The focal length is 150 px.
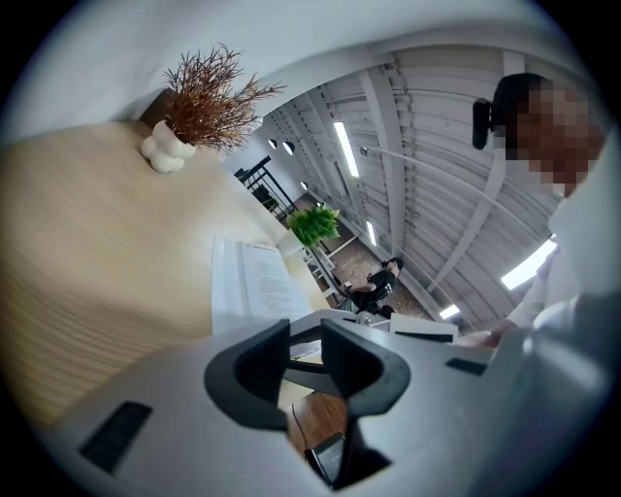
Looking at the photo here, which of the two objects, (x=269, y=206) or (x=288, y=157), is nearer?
(x=269, y=206)

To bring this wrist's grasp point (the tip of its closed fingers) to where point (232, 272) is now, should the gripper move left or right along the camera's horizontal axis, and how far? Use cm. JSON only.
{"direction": "left", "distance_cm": 15.0}

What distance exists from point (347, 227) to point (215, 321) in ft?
16.082

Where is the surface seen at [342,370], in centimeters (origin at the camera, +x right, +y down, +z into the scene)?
(2.0, 7.6, 7.5)

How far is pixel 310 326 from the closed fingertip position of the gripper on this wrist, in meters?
0.068

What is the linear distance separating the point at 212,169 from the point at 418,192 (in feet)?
10.100

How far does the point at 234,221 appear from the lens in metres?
0.407

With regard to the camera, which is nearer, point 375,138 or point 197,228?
point 197,228

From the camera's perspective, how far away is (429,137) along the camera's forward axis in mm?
1352

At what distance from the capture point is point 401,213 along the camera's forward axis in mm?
2929

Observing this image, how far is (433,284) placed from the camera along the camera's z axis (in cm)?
313.3

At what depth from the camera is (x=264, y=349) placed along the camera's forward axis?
71mm

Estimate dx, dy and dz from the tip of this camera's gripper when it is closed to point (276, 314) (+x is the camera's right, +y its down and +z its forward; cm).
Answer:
(-6.4, 5.7, 11.9)

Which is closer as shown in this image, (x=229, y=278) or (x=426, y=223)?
(x=229, y=278)

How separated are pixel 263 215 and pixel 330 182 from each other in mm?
4550

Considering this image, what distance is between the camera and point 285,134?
14.161ft

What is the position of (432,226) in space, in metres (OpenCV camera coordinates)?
(2.470, -0.449, 2.438)

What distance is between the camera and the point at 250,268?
284mm

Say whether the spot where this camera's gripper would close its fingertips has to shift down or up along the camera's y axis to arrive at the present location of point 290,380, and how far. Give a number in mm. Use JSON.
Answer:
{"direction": "down", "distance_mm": 98}

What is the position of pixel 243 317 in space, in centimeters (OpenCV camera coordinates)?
(-10.0, 10.4, 19.8)

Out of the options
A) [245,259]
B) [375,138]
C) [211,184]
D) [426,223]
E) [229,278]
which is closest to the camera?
[229,278]

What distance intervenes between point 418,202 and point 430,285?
239.6cm

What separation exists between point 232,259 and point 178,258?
0.113 meters

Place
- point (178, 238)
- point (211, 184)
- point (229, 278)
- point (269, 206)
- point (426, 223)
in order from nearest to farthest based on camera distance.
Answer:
point (178, 238) → point (229, 278) → point (211, 184) → point (426, 223) → point (269, 206)

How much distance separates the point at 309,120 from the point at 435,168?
3819mm

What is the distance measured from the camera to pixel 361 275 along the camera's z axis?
13.959ft

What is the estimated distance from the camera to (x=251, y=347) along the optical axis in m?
0.065
